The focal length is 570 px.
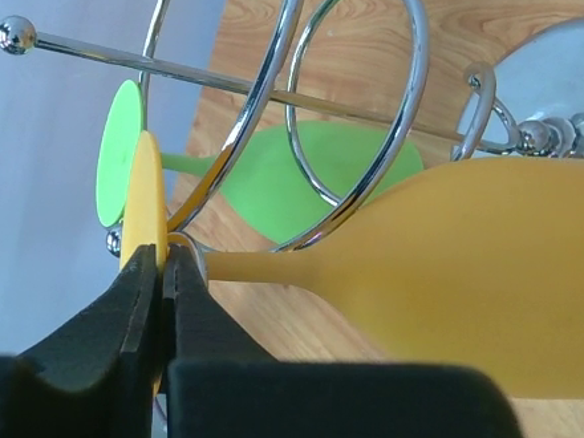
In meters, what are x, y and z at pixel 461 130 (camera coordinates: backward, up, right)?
(-0.401, 0.059, 0.109)

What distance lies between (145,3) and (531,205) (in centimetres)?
74.0

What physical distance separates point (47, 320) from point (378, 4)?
0.705m

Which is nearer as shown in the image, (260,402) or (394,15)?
(260,402)

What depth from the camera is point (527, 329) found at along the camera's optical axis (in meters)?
0.160

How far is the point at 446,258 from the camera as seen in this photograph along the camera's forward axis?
0.159m

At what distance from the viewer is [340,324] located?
1.620 ft

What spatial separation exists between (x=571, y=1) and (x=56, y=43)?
1.013 ft

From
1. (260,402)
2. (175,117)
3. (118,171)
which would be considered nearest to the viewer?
(260,402)

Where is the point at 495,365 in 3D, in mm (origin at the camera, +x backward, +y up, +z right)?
(-161, -37, 51)

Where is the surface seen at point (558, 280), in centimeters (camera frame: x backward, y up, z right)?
(-16.1, -1.5, 6.6)

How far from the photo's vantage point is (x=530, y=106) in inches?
13.90

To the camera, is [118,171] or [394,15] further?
[394,15]

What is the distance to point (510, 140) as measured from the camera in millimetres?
332

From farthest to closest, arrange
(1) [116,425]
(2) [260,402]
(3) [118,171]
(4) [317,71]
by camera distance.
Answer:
(4) [317,71]
(3) [118,171]
(1) [116,425]
(2) [260,402]

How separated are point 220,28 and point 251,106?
683 millimetres

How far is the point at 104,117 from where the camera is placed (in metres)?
0.815

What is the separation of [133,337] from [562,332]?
0.120 meters

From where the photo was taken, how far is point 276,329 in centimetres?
56.9

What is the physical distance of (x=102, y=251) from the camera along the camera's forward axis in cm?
89.4

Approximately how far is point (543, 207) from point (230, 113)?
58.6 centimetres

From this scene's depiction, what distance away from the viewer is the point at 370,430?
0.033 metres

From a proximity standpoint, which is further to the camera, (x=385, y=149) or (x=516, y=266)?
(x=385, y=149)
